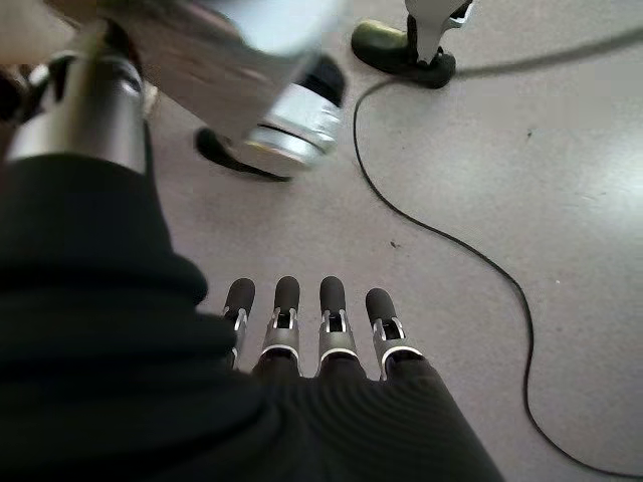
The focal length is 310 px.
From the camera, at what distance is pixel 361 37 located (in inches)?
23.52

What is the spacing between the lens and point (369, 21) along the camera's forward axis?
1.970 ft

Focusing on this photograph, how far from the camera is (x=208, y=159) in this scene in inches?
25.75

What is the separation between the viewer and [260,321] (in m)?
0.69

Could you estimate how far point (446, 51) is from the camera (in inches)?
23.50

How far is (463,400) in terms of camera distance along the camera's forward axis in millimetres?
667

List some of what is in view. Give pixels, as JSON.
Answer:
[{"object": "black cable", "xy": [443, 234]}]

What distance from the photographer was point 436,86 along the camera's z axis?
606 millimetres

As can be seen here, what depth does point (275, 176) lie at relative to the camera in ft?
2.15
